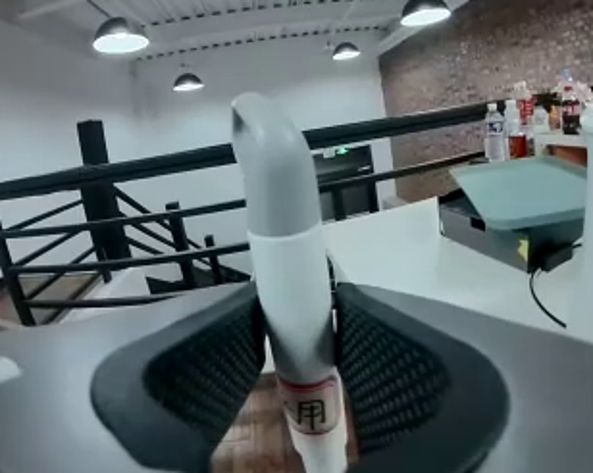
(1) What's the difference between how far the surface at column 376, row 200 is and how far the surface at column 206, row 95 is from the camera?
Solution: 1.07 meters.
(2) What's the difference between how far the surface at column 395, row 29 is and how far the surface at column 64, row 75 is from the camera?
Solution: 1.88 meters.
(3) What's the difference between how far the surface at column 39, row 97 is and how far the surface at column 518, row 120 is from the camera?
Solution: 1.56 meters.
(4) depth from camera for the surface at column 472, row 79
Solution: 3.31 meters.
